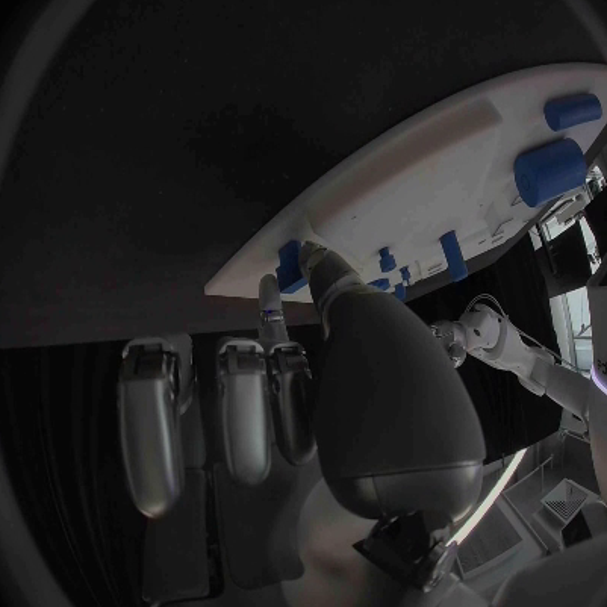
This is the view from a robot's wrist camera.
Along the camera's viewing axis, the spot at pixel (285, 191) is 10.6cm out.
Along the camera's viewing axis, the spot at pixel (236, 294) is 19.3cm out.
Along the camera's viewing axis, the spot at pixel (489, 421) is 97.4cm out.
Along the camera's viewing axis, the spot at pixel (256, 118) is 6.6cm out.
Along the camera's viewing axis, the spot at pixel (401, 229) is 13.2cm out.
